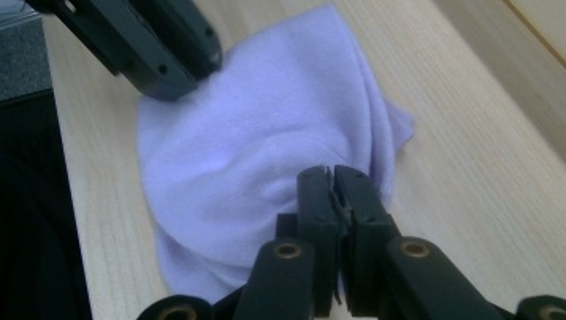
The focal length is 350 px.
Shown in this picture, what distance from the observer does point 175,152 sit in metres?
0.101

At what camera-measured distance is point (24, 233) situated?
0.229m

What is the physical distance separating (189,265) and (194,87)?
0.188 feet

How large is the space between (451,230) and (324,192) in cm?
6.6

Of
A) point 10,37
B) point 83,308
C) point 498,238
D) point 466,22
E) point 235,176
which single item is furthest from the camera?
point 10,37

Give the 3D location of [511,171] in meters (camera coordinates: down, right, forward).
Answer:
(0.005, 0.087, 0.127)

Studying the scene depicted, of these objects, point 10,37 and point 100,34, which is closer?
point 100,34

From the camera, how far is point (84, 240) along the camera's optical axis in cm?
12.5

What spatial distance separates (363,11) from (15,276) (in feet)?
0.827

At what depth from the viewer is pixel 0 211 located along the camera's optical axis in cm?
23.3

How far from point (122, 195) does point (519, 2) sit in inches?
7.37

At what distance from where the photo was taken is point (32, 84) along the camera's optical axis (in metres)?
0.956

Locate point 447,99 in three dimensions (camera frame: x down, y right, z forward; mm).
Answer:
(-25, 69, 141)

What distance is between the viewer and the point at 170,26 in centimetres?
11.1

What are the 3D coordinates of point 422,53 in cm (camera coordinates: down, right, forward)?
(-4.8, 6.2, 15.2)

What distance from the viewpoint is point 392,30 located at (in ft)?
0.518

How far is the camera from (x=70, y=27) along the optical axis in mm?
104

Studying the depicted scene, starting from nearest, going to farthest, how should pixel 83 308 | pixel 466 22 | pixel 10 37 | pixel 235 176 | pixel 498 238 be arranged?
pixel 235 176 → pixel 498 238 → pixel 466 22 → pixel 83 308 → pixel 10 37

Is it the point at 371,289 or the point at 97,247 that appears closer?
the point at 371,289

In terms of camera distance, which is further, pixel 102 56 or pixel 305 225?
pixel 102 56

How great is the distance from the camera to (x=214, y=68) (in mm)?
120

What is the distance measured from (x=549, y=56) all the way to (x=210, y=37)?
0.145 meters

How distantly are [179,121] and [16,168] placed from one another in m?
0.226
